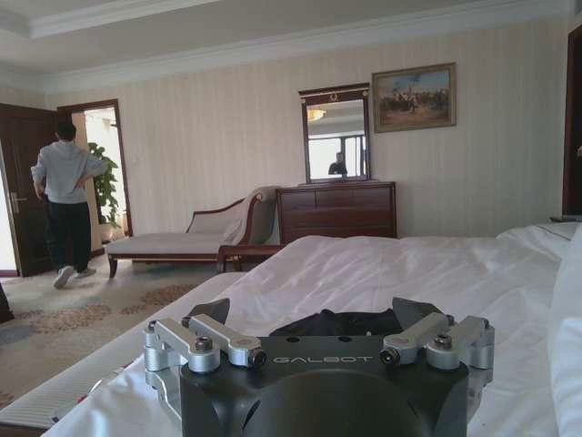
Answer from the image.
- the shirt at (337,322) distance from viewpoint (feet): 2.2
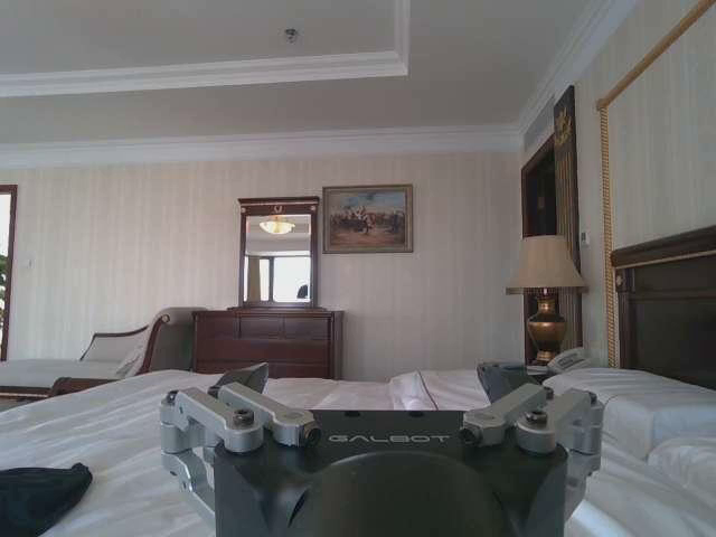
- the T-shirt at (39,495) distance from viewpoint (feet): 2.3
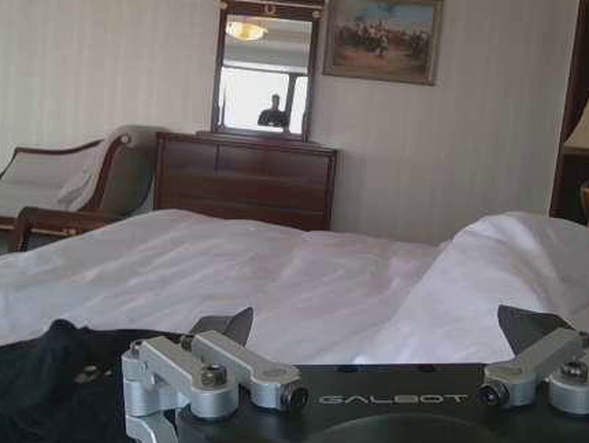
- the T-shirt at (36,405) distance from viewpoint (feet): 1.9
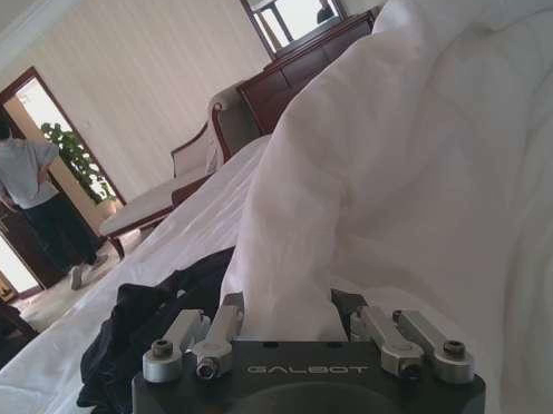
- the shirt at (137,335) distance from viewpoint (feet): 2.0
